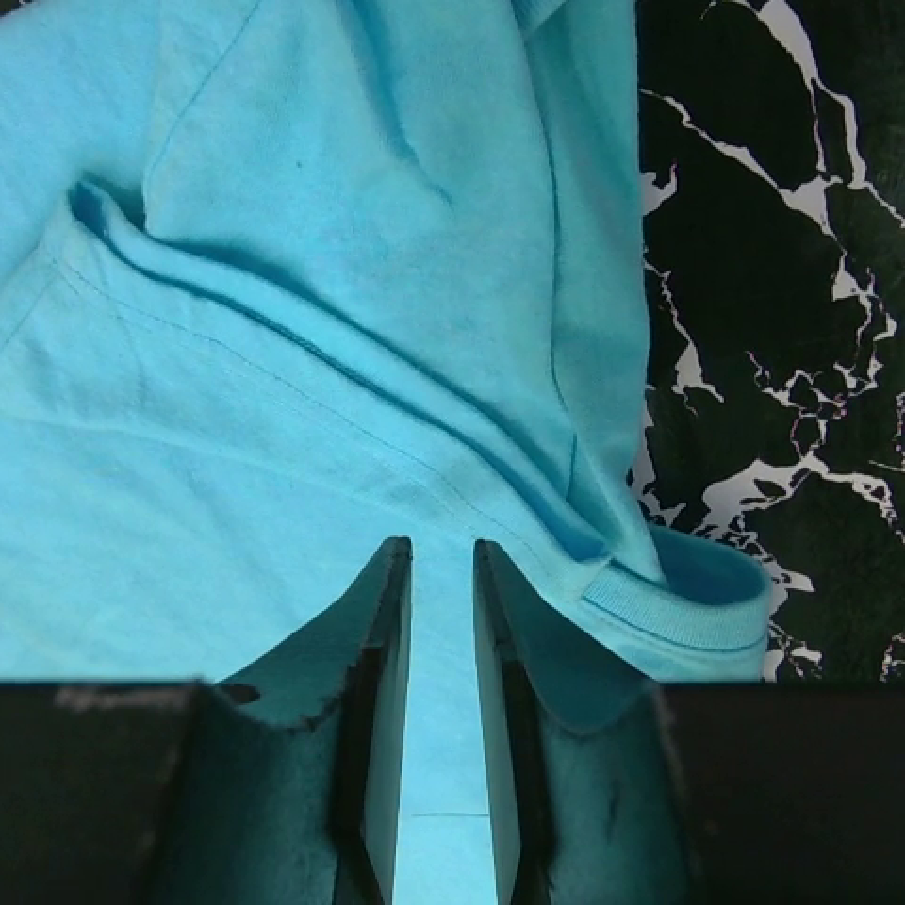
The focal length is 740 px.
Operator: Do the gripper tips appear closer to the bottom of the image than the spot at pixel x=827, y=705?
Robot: no
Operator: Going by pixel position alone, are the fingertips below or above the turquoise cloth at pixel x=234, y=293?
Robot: below
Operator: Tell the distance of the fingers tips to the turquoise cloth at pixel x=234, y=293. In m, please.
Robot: 0.084
